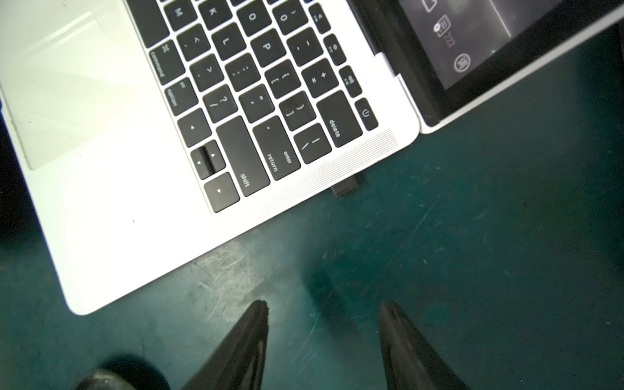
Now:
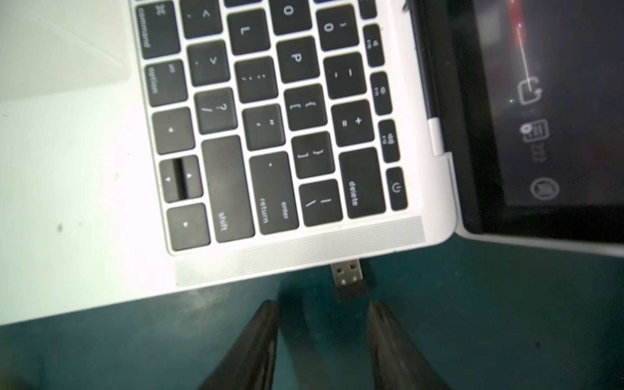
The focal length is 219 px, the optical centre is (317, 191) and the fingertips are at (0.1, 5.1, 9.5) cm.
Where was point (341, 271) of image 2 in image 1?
[340, 187]
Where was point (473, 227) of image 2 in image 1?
[432, 120]
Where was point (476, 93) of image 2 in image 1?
[399, 19]
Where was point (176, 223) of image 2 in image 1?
[212, 192]
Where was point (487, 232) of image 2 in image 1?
[442, 118]
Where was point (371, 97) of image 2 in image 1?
[328, 55]
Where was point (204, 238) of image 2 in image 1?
[234, 196]
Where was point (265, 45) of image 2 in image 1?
[242, 46]
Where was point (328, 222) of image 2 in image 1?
[322, 156]
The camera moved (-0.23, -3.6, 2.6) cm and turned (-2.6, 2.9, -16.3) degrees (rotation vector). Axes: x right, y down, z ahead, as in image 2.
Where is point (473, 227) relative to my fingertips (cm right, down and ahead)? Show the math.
Same point in image 1: (432, 120)
Lens distortion: small, but non-square pixels can throw off triangulation
Depth by eye ≈ 8.7 cm
Right of the camera = (x - centre x) × depth / focal length = (473 - 317) × 8.7 / 219 = 6.2 cm
Down from the camera = (y - centre y) × depth / focal length = (227 - 191) × 8.7 / 219 = 1.4 cm
Offset = (right, down, depth) - fingertips = (6.2, 1.4, 8.7) - (0.1, 5.1, 9.5) = (6.1, -3.7, -0.8) cm
Between the fingers? no
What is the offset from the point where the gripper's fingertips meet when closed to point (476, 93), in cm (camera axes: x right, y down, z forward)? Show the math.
Same point in image 1: (399, 19)
Lens distortion: small, but non-square pixels can throw off triangulation
Depth by eye ≈ 8.0 cm
Right of the camera ≈ 5.8 cm
Down from the camera ≈ -3.3 cm
Offset = (right, down, depth) - fingertips = (5.8, -3.3, 8.0) - (0.1, 5.1, 9.5) = (5.7, -8.4, -1.5) cm
Between the fingers? no
